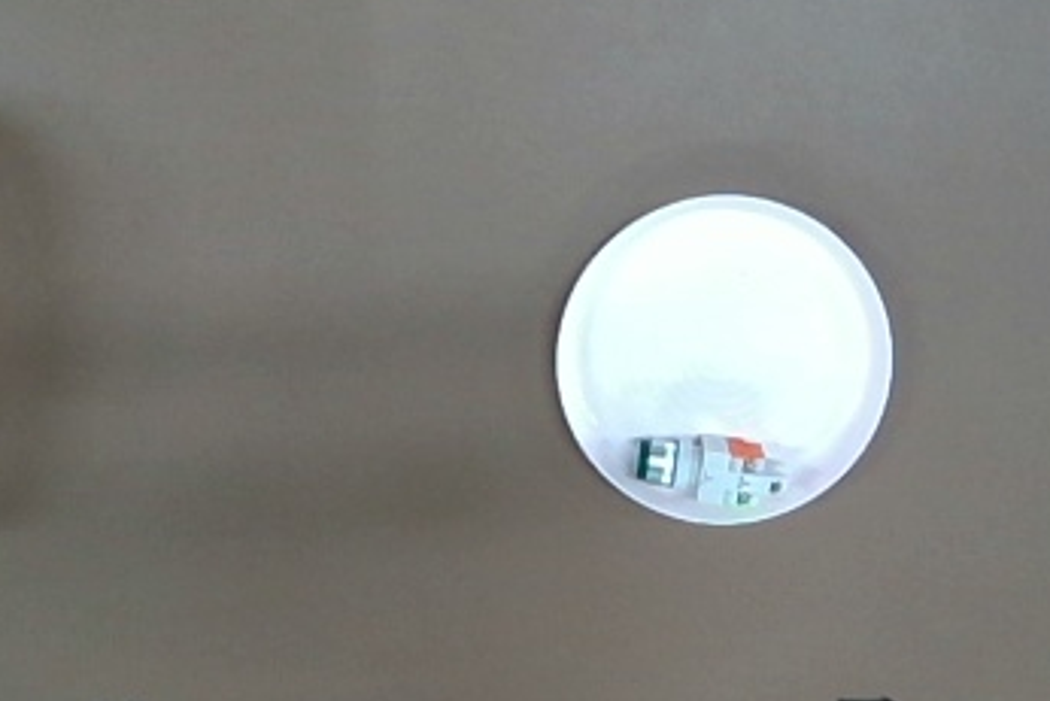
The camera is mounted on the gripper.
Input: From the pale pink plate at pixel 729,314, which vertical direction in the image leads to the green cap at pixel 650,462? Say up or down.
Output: Down.
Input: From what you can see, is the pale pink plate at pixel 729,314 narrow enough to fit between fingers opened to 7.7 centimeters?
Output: No.
